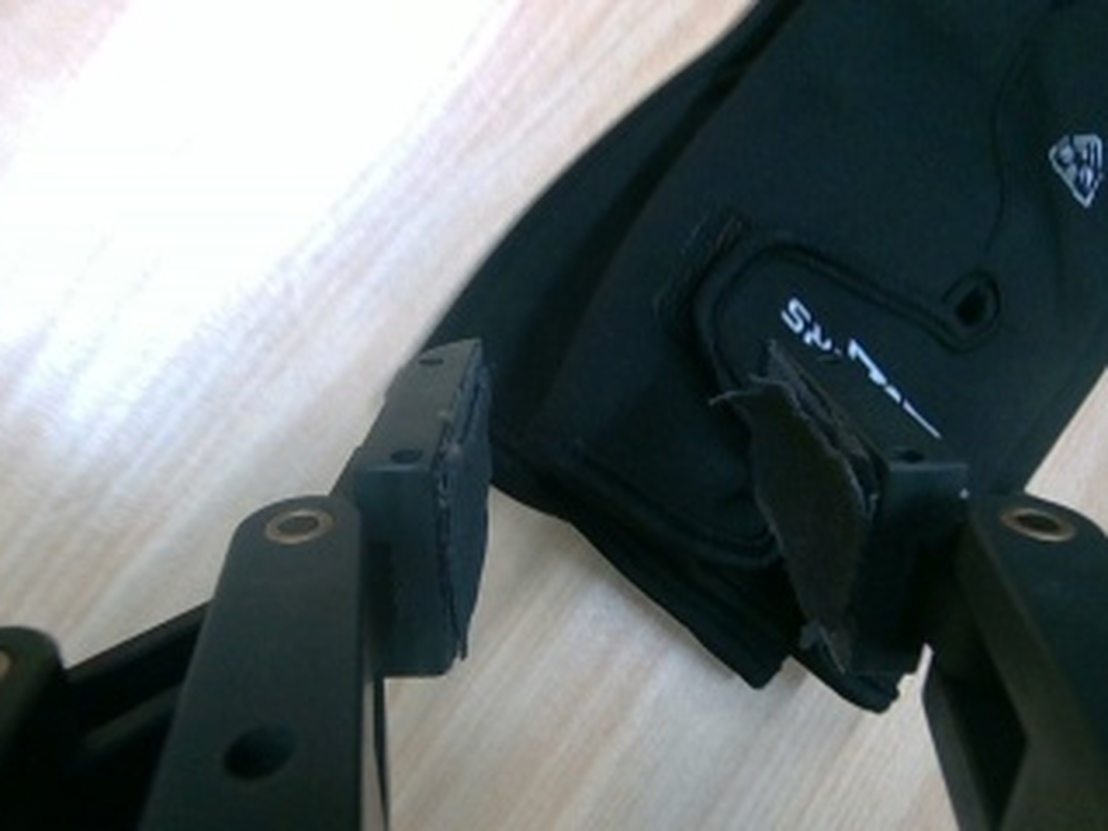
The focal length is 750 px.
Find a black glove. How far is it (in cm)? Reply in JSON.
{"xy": [801, 302], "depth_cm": 13.9}
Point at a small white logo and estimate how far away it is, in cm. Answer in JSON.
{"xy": [1078, 147], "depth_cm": 16.6}
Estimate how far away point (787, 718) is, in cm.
15.2
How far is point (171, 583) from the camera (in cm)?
13.5
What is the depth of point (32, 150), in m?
0.14
